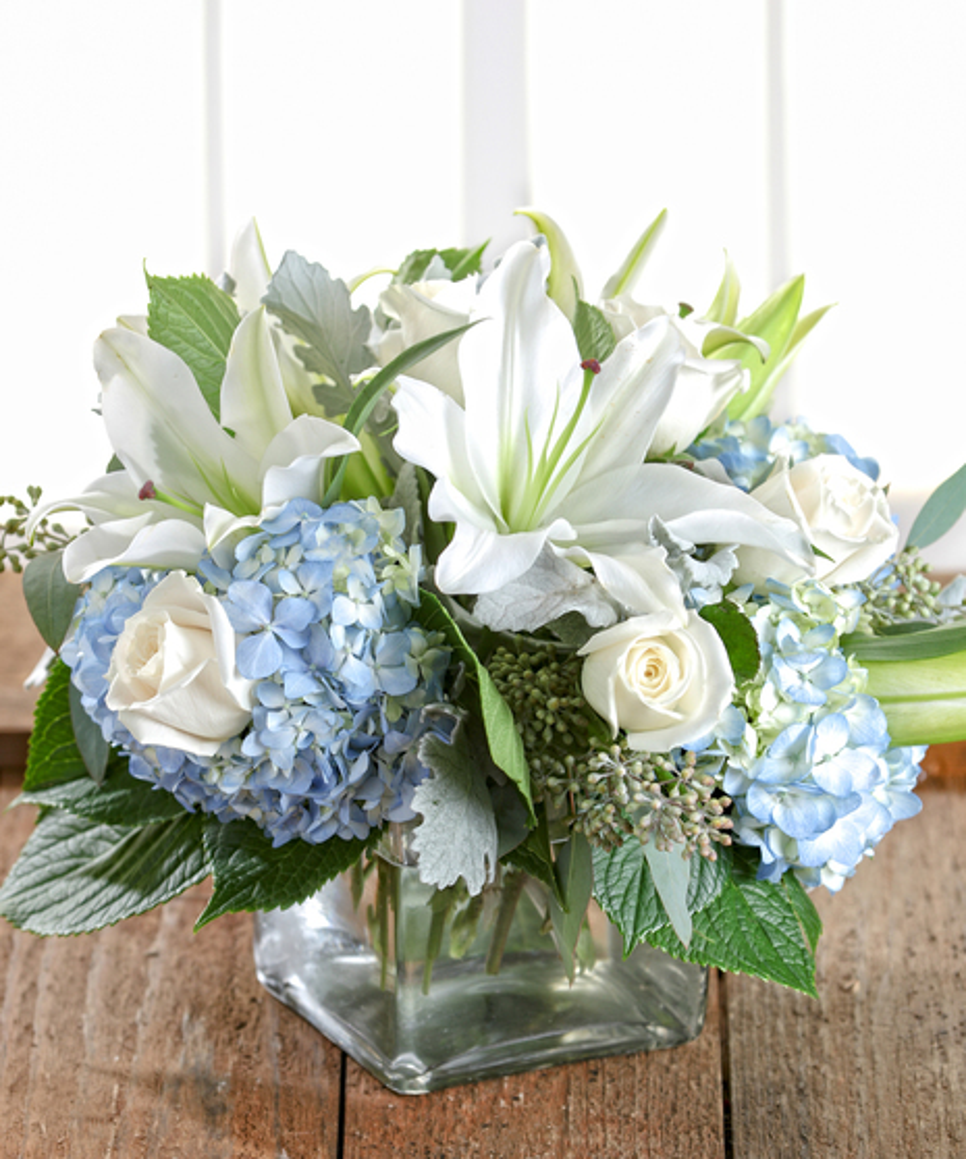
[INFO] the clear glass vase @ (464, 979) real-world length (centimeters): 18
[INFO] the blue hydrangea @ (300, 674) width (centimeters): 13
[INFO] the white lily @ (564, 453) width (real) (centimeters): 14
